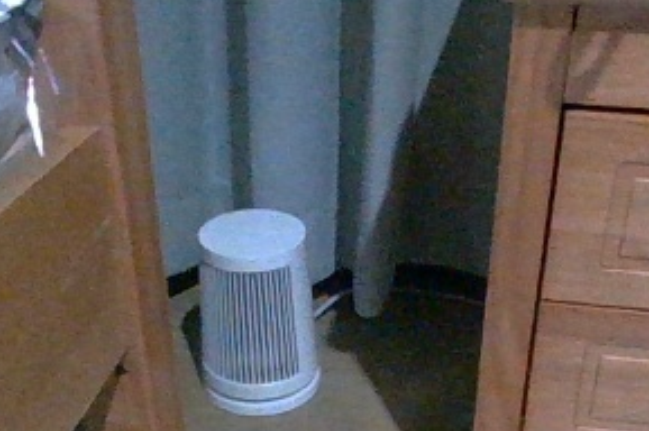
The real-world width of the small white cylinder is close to 0.110 m.
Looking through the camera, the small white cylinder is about 0.925 m away.
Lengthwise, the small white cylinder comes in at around 0.213 m.
